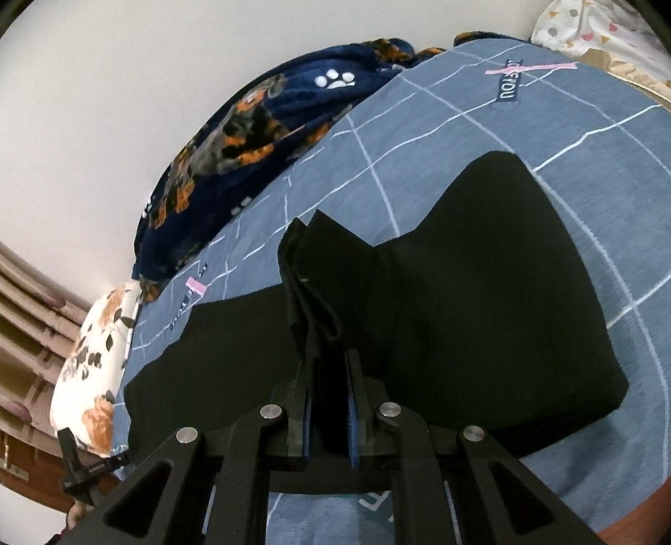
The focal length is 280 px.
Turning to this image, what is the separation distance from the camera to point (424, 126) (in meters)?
0.27

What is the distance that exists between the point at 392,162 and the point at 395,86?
0.21m

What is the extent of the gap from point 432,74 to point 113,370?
990mm

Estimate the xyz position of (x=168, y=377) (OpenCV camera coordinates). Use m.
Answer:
(-0.217, 0.136, 0.294)

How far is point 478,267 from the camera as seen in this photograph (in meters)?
0.14

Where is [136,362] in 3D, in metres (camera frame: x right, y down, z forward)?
(-0.459, 0.204, 0.494)

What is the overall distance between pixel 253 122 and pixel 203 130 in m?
0.17

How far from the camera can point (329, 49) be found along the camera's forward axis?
0.40 metres

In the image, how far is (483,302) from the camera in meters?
0.13

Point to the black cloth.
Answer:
(312, 274)

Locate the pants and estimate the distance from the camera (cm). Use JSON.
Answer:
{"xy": [500, 296], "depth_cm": 12.6}

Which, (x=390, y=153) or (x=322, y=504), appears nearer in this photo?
(x=322, y=504)

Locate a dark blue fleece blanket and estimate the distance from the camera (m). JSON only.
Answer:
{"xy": [250, 140], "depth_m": 0.405}

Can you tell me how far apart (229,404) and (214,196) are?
362 mm

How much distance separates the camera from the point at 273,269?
307 millimetres

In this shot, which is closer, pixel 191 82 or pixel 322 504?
pixel 322 504

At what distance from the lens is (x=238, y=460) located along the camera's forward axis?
0.177ft

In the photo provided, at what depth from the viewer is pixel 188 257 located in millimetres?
520

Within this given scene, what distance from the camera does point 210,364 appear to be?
0.26 meters

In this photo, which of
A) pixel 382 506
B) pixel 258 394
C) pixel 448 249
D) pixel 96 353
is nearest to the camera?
pixel 382 506

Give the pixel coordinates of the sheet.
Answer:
[576,131]
